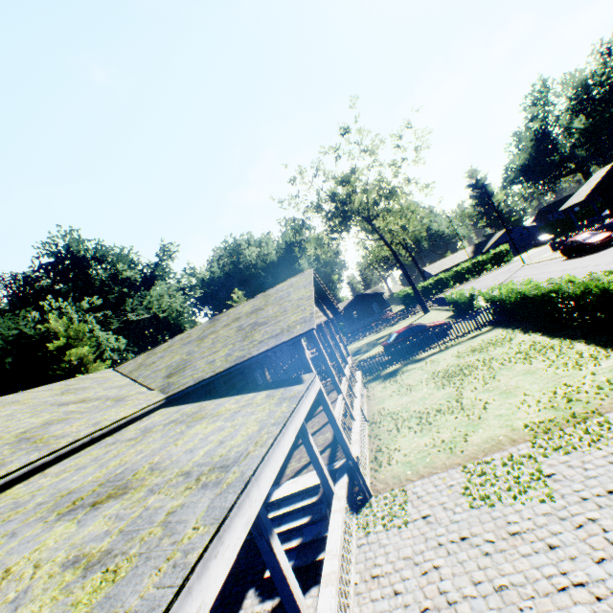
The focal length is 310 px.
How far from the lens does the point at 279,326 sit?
8.50m

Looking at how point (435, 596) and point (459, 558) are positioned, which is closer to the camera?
point (435, 596)

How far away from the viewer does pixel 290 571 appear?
4.03 meters

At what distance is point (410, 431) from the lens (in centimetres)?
1015

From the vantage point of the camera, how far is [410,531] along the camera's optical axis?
6.12m

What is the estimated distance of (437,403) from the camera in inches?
444

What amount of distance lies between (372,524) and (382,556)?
3.11 feet

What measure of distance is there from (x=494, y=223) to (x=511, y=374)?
8237cm

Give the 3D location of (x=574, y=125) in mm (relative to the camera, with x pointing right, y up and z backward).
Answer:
(51915, 35012, -59438)

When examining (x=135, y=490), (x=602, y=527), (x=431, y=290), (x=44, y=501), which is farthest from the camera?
(x=431, y=290)

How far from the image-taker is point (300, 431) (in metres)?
6.92

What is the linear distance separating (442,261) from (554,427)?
7257 cm

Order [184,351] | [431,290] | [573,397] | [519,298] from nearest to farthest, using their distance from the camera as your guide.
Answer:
[573,397] → [184,351] → [519,298] → [431,290]

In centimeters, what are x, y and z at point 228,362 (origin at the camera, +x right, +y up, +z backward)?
(-202, -145, -793)

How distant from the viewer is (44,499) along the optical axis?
369 cm

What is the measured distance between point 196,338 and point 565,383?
12012 mm

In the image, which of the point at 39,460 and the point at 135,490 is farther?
the point at 39,460

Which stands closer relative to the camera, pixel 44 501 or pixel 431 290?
pixel 44 501

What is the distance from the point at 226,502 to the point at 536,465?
673 cm

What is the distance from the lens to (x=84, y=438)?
563 cm

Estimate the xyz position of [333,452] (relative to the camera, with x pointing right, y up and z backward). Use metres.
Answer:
(0.78, -4.18, -8.77)

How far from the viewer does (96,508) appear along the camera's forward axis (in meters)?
3.12

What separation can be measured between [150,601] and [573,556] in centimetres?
566
